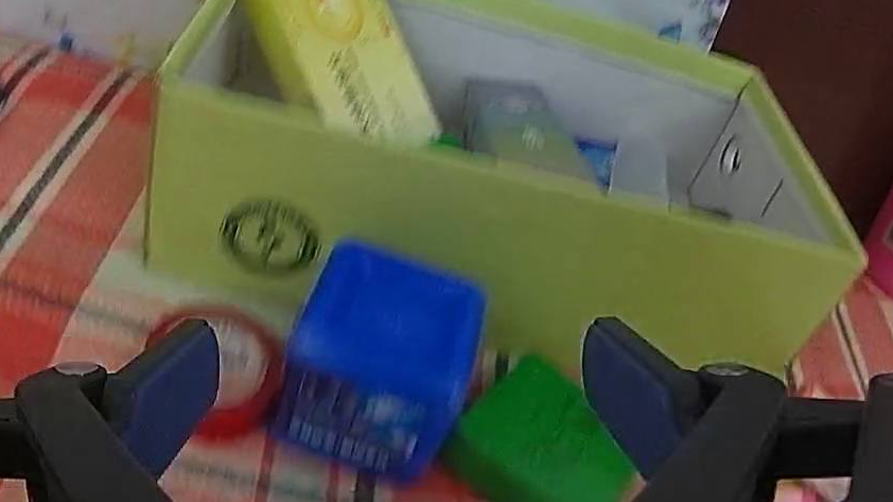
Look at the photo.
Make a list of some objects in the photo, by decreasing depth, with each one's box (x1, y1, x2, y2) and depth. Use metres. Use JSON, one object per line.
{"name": "red round object", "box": [146, 306, 283, 439], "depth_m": 0.254}
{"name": "blue cube", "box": [272, 241, 486, 480], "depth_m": 0.224}

